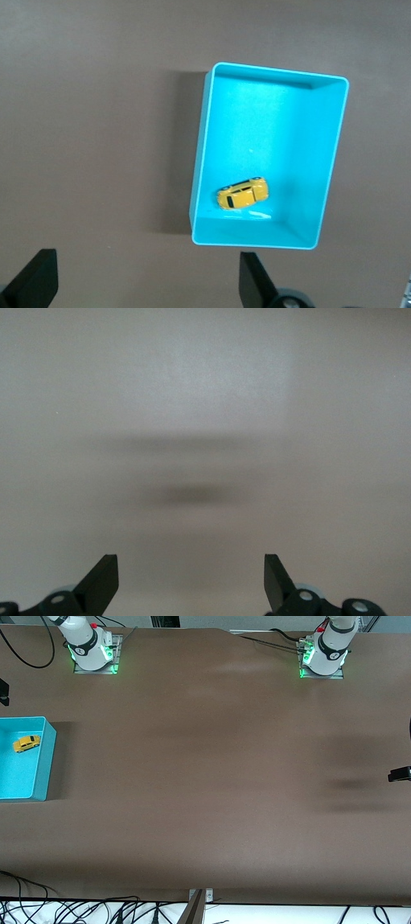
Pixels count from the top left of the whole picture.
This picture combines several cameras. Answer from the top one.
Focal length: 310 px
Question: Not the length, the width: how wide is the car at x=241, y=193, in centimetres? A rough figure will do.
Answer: about 5 cm

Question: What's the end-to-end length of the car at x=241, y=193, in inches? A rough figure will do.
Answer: about 4 in

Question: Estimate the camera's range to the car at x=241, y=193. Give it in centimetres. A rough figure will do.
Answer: about 62 cm

